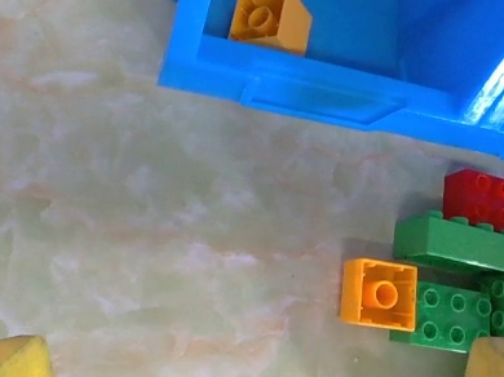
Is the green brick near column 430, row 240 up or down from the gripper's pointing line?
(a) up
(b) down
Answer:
(b)
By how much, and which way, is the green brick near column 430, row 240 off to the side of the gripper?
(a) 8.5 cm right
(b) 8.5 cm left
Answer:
(a)
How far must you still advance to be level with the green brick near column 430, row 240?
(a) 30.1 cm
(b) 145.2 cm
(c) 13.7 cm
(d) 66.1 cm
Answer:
(c)
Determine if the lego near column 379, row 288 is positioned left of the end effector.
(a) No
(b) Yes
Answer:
(a)
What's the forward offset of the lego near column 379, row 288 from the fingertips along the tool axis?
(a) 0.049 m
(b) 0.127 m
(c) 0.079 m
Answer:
(b)
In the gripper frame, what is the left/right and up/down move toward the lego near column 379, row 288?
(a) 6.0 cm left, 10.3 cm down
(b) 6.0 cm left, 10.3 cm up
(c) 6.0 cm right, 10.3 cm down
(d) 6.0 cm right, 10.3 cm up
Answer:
(c)
